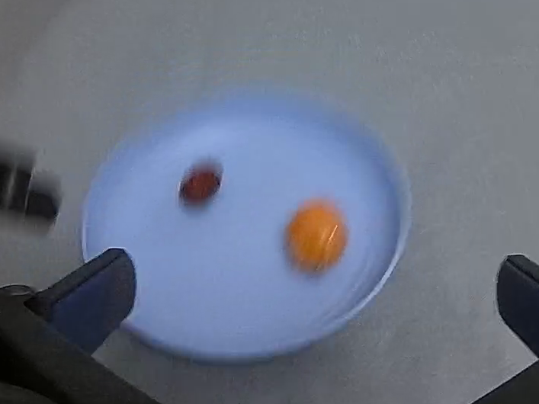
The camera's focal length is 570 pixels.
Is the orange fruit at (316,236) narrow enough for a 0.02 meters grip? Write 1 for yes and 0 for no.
0

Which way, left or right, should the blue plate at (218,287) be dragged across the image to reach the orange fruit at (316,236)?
right

